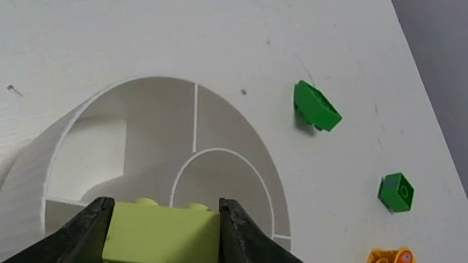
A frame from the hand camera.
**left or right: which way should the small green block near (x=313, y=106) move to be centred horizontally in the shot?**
left

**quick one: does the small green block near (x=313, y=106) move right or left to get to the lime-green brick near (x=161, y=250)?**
left

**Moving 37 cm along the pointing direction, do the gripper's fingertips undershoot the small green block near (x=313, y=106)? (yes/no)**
no

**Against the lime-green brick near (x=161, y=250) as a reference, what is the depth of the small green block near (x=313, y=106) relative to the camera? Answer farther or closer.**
farther

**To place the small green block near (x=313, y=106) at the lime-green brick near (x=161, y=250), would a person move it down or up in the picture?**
down

